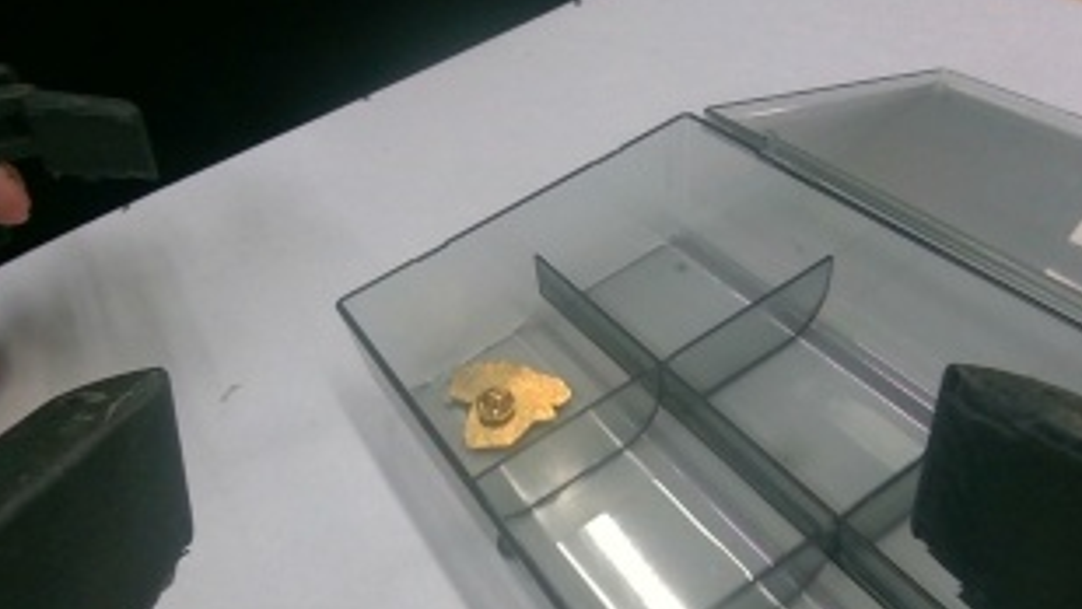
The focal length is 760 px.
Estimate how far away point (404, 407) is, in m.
0.191
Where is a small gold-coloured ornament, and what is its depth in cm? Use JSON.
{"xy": [516, 397], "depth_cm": 22.8}
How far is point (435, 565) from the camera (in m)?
0.200
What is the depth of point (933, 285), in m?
0.184
